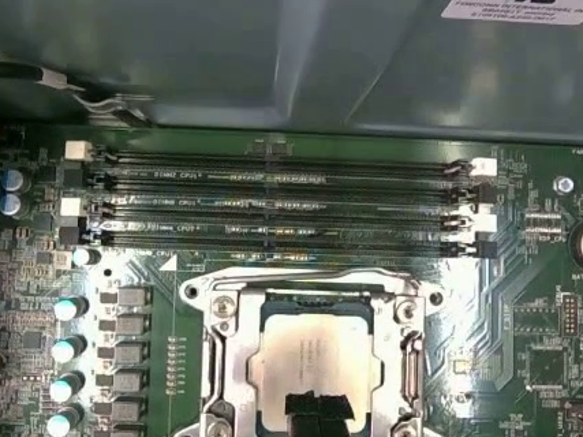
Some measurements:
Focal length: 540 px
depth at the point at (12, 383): 0.20 metres
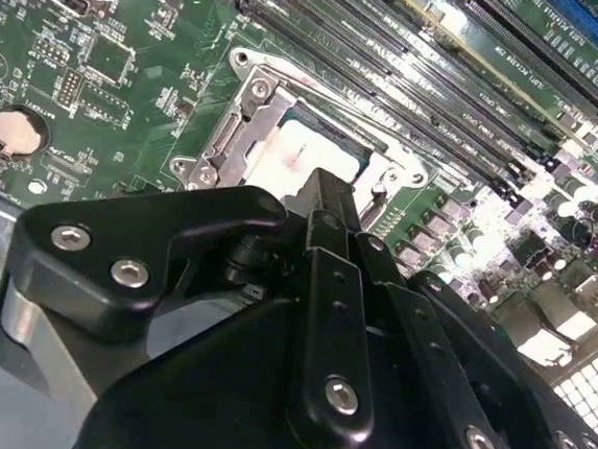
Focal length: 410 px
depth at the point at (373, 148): 0.19 metres
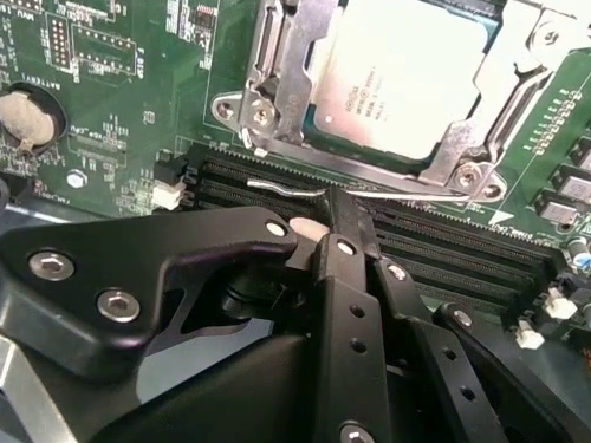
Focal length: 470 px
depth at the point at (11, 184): 0.19 metres
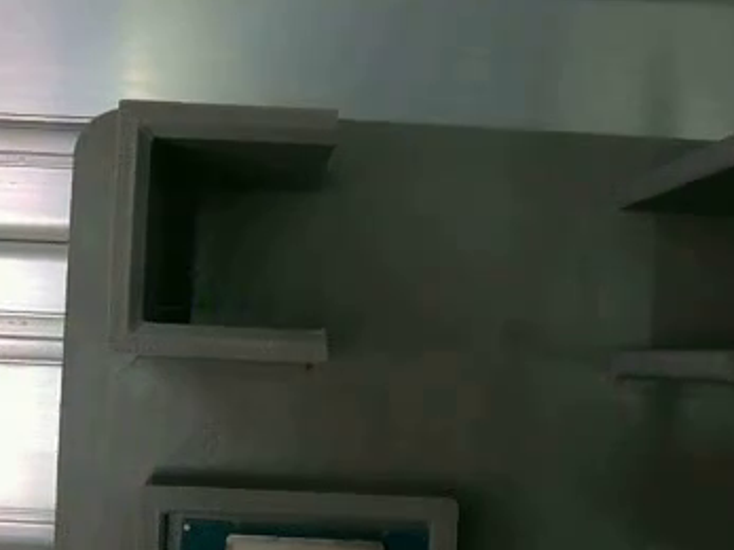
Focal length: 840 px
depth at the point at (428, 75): 0.17 metres
